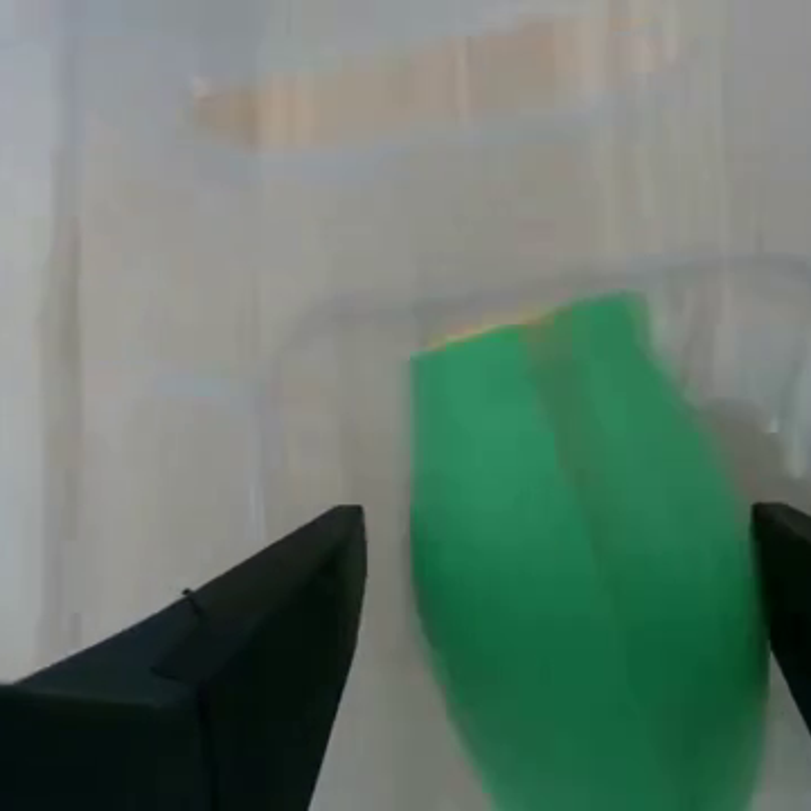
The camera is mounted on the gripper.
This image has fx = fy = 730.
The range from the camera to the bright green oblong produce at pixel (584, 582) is four inches.
